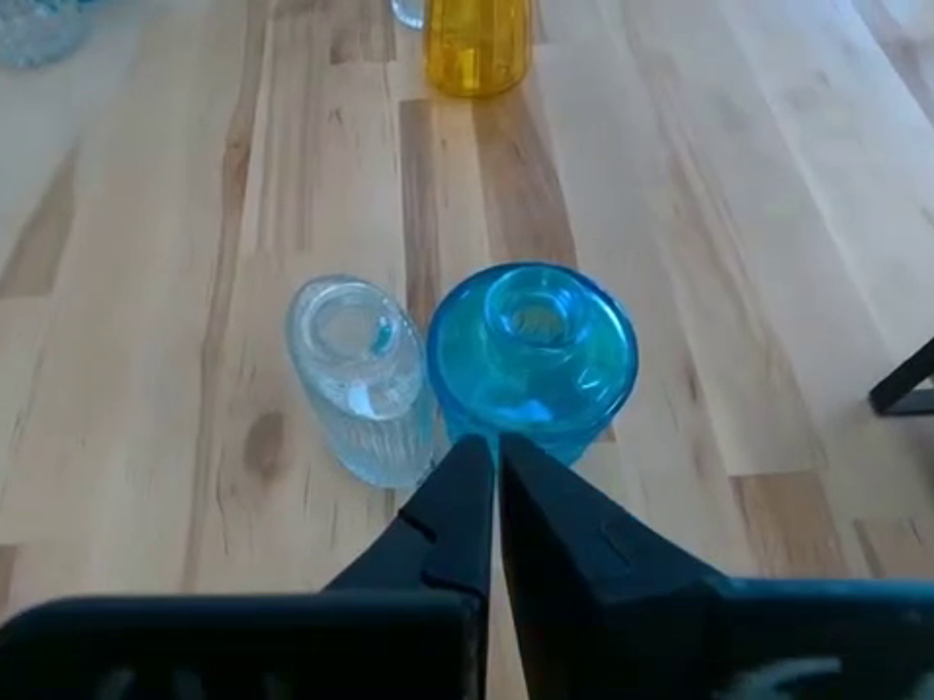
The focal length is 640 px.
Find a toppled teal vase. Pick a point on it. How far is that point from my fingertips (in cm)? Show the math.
Where the fingertips would meet: pixel (493, 460), depth ≈ 10.9 cm
Toppled teal vase: pixel (530, 331), depth ≈ 19.8 cm
Forward = object depth - fingertip depth = 19.8 - 10.9 = 8.9 cm
Right of the fingertips ≈ 2.0 cm
Down from the fingertips ≈ -2.5 cm
Distance = √(forward² + right² + down²) = √(8.9² + 2.0² + (-2.5)²) = 9.5 cm
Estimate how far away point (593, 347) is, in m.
0.206
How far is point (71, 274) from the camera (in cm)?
32.7
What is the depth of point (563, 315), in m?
0.203
